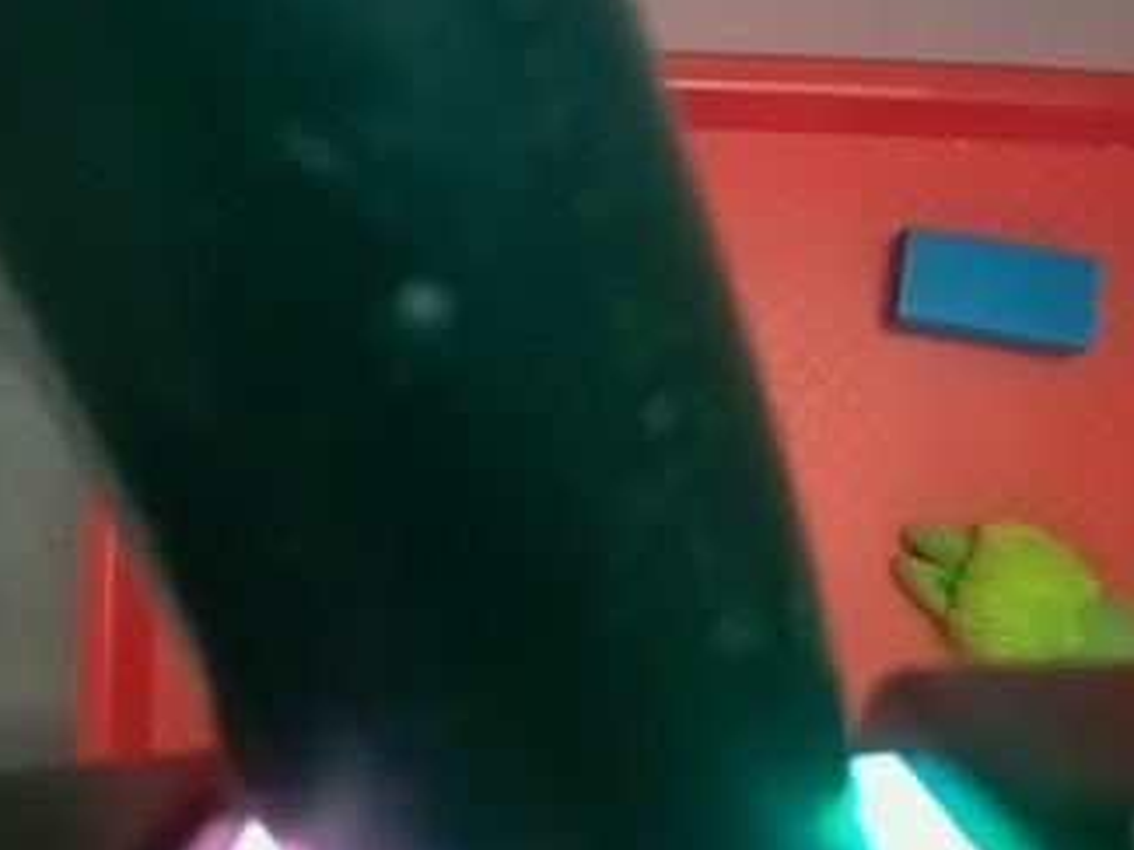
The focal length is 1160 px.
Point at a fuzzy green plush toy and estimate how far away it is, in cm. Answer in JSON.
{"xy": [1013, 596], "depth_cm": 31.5}
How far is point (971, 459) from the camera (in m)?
0.348
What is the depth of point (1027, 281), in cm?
34.0
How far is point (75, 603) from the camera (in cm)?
34.7
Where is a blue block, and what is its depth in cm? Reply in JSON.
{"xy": [960, 288], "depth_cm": 33.9}
